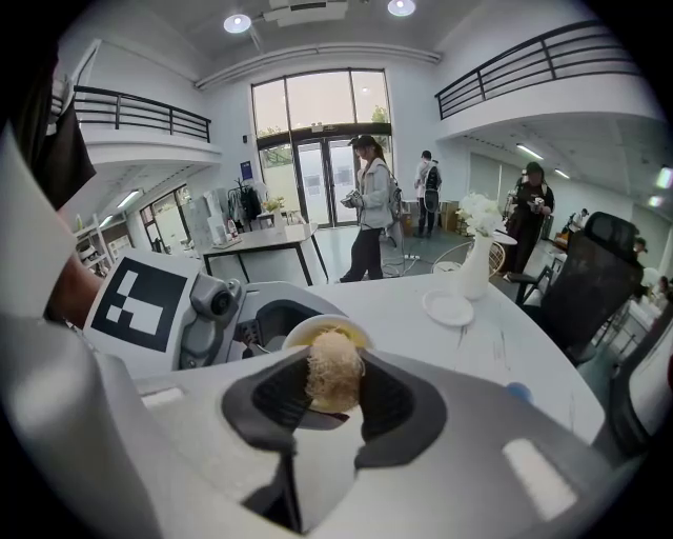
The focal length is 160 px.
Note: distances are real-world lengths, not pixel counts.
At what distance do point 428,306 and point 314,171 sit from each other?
4.21 meters

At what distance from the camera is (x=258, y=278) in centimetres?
234.5

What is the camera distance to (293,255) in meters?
2.95

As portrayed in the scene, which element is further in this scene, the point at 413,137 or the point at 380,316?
the point at 413,137

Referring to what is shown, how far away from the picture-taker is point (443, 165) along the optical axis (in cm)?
322.3

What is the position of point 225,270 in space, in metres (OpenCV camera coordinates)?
(-2.195, 0.018, 2.695)

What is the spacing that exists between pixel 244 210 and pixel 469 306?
431.1cm

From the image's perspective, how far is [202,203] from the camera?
3.24 m

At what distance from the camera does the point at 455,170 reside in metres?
3.24

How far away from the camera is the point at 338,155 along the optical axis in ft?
11.33

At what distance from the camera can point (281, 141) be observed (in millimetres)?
3200

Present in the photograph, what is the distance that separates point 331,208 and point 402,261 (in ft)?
8.23

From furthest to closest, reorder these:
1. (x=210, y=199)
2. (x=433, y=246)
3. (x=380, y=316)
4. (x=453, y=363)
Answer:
(x=210, y=199)
(x=433, y=246)
(x=380, y=316)
(x=453, y=363)

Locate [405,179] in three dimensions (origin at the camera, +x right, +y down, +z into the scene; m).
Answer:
(1.654, -2.227, 3.466)

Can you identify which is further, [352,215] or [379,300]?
[352,215]

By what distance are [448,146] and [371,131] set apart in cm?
204.1

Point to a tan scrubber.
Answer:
(332, 372)

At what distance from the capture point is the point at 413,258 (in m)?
2.42
